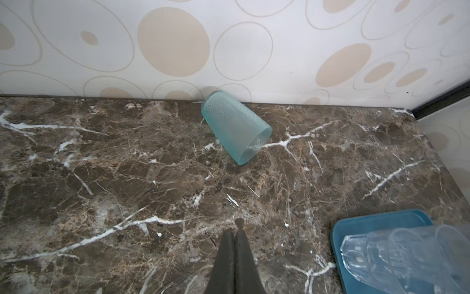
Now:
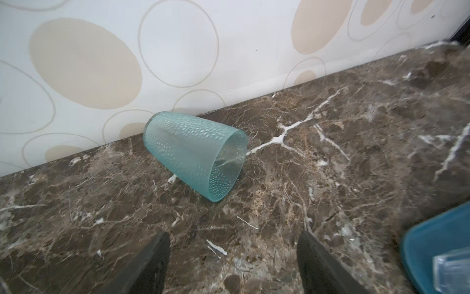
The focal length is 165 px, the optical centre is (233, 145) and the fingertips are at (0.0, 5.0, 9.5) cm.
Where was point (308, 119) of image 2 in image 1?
[306, 136]
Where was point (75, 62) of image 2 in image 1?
[167, 37]
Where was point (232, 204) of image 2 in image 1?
[246, 177]
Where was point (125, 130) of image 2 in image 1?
[171, 94]
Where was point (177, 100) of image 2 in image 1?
[220, 85]
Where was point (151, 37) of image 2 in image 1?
[228, 40]
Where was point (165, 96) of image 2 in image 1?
[214, 80]
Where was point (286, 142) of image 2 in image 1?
[288, 147]
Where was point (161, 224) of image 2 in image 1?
[198, 176]
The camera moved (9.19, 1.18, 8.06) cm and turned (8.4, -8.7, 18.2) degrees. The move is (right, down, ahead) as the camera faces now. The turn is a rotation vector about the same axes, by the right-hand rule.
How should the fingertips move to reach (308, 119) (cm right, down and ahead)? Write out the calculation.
Same point in image 1: (306, 136)
Lens distortion: small
Without the rotation = (306, 136) rotated by (-8.4, 8.7, -18.2) degrees = (334, 132)
Shift in x = 334 - 308 = 26 px
Pixels from centre = 334 - 233 = 101 px
Depth = (focal length · move right - pixels from centre · move ahead) / shift = (165 · 9.19 - 101 · 8.06) / 26 = (1516.35 - 814.06) / 26 = 702.29 / 26 = 27.0 cm
Right of the camera ≈ 12.4 cm
Down from the camera ≈ -4.0 cm
Offset = (right, down, depth) - fingertips = (12.4, -4.0, 27.0) - (0.0, 5.0, 9.5) = (12.4, -9.0, 17.5) cm
Between the fingers? no
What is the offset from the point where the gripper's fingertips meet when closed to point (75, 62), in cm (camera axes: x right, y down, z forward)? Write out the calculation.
Same point in image 1: (167, 37)
Lens distortion: small
Without the rotation = (167, 37) rotated by (-8.4, 8.7, -18.2) degrees = (175, 92)
Shift in x = 175 - 75 = 100 px
Pixels from centre = 175 - 233 = -58 px
Depth = (focal length · move right - pixels from centre · move ahead) / shift = (165 · 9.19 - (-58) · 8.06) / 100 = (1516.35 - (-467.48)) / 100 = 1983.83 / 100 = 19.8 cm
Right of the camera ≈ -19.0 cm
Down from the camera ≈ -9.4 cm
Offset = (right, down, depth) - fingertips = (-19.0, -9.4, 19.8) - (0.0, 5.0, 9.5) = (-19.0, -14.4, 10.3) cm
Between the fingers? no
